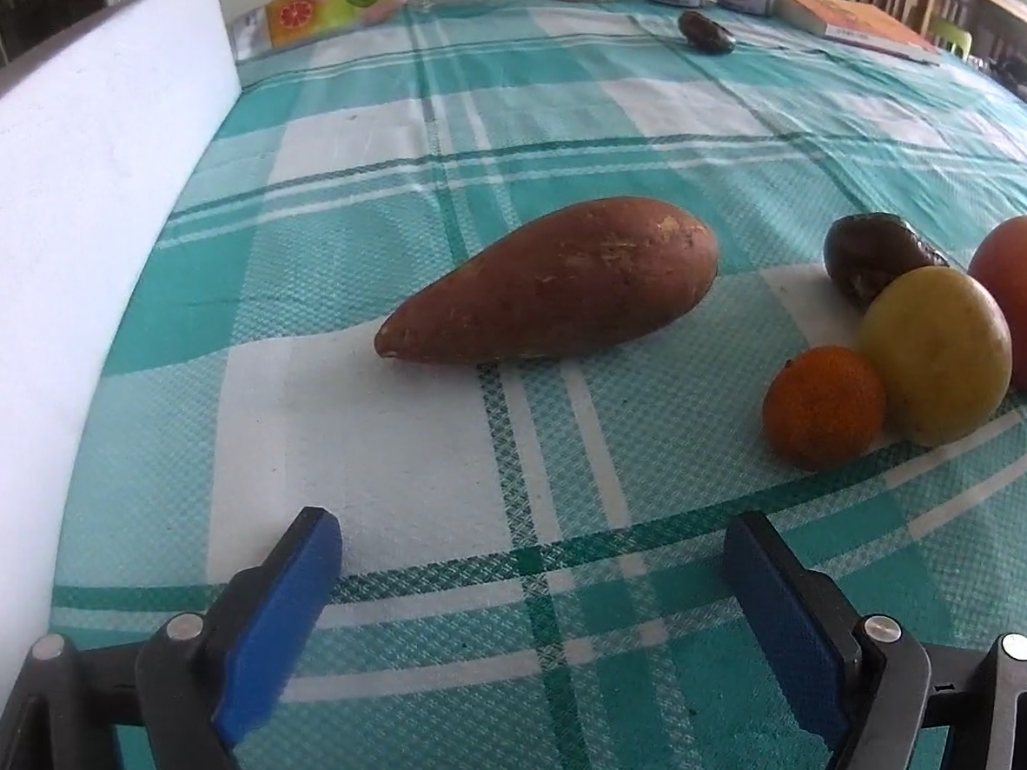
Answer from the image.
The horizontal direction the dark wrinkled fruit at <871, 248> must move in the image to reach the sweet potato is left.
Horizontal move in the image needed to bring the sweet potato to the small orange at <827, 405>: right.
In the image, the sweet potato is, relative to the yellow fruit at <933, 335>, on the left.
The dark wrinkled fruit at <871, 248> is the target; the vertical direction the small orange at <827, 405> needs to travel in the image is up.
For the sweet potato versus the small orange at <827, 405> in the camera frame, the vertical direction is up.
